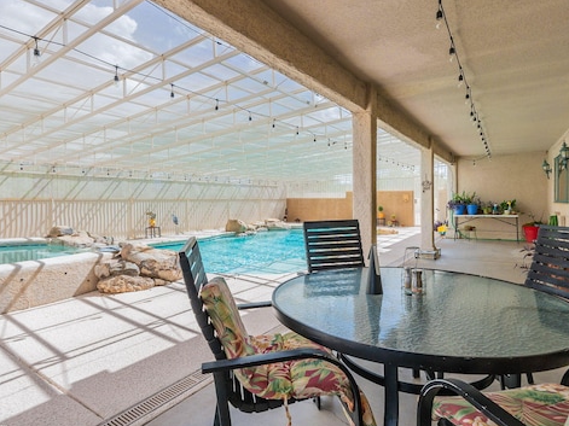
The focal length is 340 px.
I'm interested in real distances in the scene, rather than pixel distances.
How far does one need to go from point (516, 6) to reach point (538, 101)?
121 inches

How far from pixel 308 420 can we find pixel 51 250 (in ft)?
34.4

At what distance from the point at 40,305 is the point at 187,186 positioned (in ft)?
42.7

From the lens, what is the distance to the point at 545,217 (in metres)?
9.39

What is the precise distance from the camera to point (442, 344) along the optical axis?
118cm

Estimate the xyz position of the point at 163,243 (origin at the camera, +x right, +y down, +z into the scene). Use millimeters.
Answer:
(-4186, 1023, 12085)

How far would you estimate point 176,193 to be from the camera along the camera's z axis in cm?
1623

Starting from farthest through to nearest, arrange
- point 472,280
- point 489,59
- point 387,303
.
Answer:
point 489,59
point 472,280
point 387,303

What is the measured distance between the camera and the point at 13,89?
20.0ft

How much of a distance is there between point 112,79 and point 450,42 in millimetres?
5534

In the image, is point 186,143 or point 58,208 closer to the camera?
point 186,143

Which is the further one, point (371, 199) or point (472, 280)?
point (371, 199)

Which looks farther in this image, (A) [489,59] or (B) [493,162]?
(B) [493,162]

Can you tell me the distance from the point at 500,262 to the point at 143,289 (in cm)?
598

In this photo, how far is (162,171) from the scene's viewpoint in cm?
1537

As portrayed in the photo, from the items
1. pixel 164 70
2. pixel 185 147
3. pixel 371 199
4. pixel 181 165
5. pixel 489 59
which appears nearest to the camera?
pixel 489 59

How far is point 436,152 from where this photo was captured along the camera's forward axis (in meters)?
8.09

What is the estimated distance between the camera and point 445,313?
1.51 meters

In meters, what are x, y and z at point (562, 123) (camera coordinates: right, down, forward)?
(5.07, -1.64, 6.15)

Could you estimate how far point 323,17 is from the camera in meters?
2.56

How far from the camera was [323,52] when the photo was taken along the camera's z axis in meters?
3.14

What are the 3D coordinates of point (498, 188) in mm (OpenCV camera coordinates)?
(6223, -719, 9930)

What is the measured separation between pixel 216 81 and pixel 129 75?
58.1 inches
